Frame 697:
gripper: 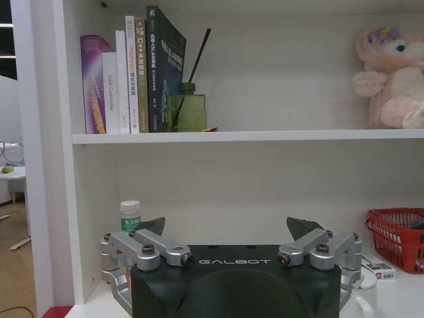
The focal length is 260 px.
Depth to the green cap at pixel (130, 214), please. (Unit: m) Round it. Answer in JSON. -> {"value_m": 0.53}
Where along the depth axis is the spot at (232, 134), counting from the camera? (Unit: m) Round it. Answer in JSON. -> {"value_m": 0.49}
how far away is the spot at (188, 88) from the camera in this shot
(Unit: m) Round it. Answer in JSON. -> {"value_m": 0.59}
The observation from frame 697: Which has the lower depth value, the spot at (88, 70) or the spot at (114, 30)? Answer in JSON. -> {"value": "spot at (88, 70)"}
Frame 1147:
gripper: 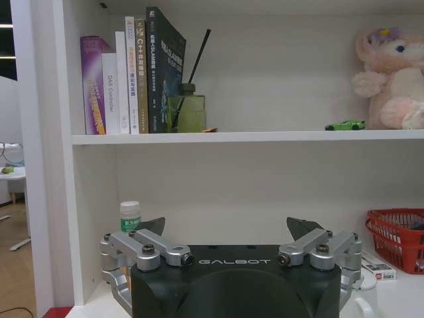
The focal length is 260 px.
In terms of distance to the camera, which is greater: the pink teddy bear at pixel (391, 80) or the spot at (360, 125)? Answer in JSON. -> {"value": "pink teddy bear at pixel (391, 80)"}
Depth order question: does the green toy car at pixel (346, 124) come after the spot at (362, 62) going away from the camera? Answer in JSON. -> {"value": false}
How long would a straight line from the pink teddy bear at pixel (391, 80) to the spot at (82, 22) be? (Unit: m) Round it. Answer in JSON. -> {"value_m": 0.72}
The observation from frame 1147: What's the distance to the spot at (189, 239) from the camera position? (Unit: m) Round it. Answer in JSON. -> {"value_m": 0.67}
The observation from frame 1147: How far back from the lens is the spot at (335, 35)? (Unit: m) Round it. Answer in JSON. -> {"value_m": 0.71}
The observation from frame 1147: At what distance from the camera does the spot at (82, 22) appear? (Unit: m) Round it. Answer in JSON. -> {"value_m": 0.54}
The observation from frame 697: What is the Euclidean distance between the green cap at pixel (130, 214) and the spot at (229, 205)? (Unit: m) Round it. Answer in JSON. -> {"value_m": 0.31}
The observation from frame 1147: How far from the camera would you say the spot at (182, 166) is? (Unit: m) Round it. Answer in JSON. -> {"value_m": 0.73}
